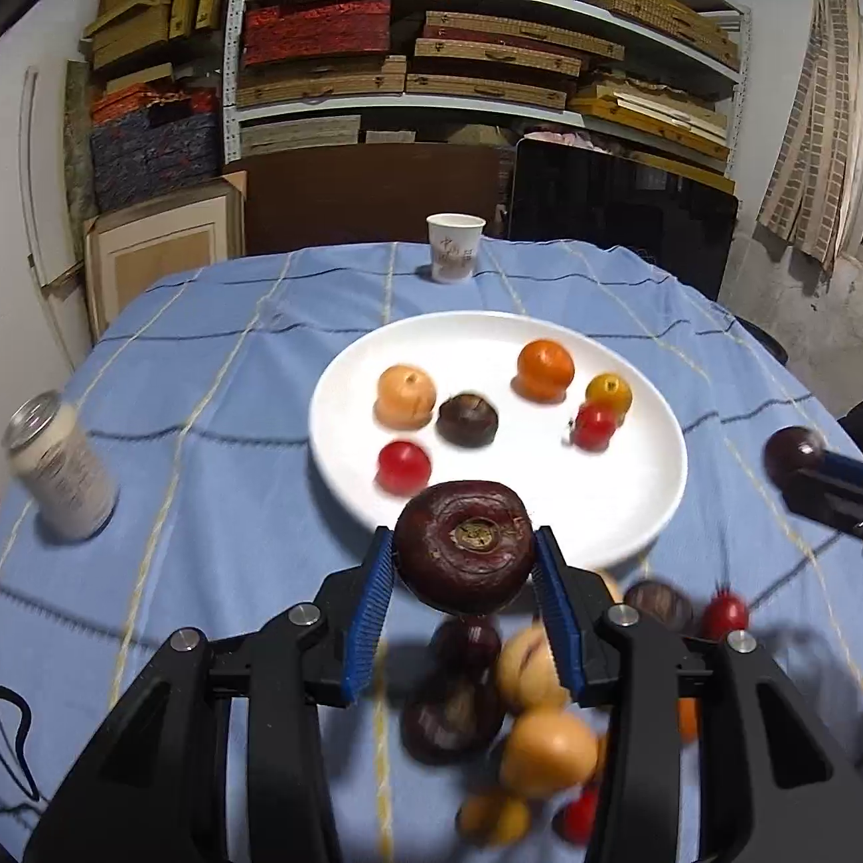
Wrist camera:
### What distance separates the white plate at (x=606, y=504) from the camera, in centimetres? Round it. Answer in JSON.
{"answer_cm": 25}

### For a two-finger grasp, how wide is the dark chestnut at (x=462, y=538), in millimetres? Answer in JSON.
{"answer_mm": 38}

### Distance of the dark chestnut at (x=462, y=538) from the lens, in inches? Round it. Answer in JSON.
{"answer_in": 4}

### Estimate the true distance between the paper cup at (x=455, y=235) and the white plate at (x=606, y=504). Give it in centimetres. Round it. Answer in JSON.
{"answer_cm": 36}

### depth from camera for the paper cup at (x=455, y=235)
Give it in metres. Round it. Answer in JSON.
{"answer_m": 0.45}

